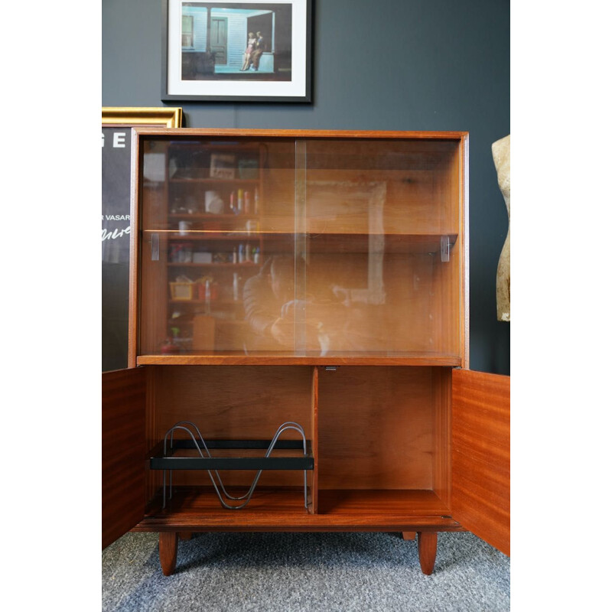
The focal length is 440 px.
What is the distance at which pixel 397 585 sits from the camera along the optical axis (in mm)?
1128

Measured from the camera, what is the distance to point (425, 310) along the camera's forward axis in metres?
1.26

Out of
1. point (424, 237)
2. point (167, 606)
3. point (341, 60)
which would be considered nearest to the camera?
point (167, 606)

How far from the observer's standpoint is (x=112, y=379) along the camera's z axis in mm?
968

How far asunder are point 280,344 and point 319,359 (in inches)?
5.6

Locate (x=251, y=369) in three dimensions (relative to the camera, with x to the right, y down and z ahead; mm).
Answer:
(-176, 206, 1420)

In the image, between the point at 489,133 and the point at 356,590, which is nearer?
the point at 356,590

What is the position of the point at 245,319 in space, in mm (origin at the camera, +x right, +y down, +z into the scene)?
(-174, 39, 1274)

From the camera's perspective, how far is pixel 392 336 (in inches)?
49.9

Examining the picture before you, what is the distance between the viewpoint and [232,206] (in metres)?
1.27

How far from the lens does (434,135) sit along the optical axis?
47.0 inches

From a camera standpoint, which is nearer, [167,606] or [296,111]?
[167,606]

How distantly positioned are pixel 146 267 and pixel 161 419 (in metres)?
0.48

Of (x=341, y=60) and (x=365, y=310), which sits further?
(x=341, y=60)

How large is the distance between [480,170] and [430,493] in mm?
1113

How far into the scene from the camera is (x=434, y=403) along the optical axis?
1.36 meters

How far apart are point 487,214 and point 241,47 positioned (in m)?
1.06

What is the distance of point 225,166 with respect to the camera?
1.26m

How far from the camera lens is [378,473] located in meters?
1.39

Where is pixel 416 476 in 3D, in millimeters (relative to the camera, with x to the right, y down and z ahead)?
(348, 535, 1386)

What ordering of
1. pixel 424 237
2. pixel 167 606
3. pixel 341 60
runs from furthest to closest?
pixel 341 60 → pixel 424 237 → pixel 167 606

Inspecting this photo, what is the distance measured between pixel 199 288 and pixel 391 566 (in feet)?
3.10

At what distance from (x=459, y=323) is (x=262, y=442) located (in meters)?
0.68
